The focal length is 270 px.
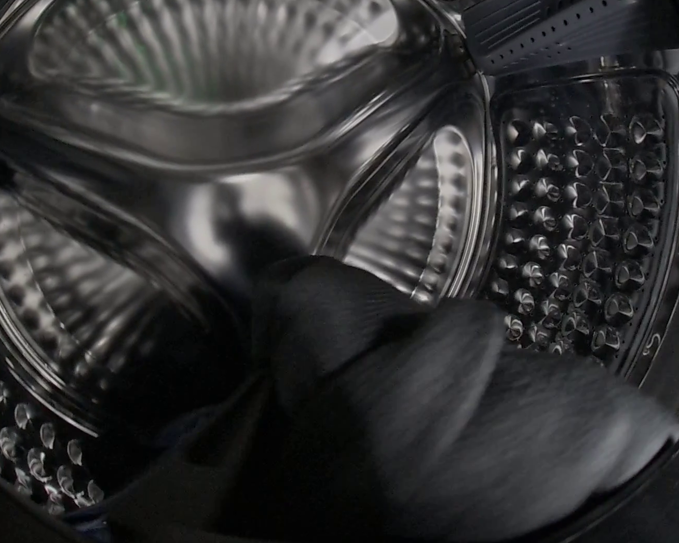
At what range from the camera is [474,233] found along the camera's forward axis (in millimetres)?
297

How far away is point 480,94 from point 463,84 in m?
0.027

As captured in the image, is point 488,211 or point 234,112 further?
point 488,211

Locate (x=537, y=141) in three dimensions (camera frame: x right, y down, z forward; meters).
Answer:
(0.189, -0.113, 0.202)

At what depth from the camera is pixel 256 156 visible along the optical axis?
155 millimetres

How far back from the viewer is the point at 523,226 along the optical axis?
24.7 centimetres

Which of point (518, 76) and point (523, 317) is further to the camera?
point (523, 317)

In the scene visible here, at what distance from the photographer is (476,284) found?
308 millimetres

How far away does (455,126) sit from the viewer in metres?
0.224

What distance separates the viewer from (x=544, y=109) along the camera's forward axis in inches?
7.02

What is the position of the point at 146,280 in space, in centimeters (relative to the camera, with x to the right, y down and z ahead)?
(-13.4, 1.1, 16.2)

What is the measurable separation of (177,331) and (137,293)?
40 mm

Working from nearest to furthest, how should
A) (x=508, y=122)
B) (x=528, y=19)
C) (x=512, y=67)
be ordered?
(x=528, y=19) → (x=512, y=67) → (x=508, y=122)

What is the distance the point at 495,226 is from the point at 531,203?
2.07 inches

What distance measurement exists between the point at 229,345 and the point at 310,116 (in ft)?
0.560

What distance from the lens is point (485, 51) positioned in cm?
15.4

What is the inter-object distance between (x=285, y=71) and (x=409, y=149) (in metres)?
0.117

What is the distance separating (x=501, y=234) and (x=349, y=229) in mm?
187

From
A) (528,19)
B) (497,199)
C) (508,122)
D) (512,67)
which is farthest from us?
(497,199)

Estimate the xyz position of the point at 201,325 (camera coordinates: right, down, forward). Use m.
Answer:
(-0.099, 0.042, 0.181)

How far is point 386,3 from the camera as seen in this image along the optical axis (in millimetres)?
156

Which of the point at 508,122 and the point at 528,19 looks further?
the point at 508,122

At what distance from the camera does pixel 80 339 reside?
157mm
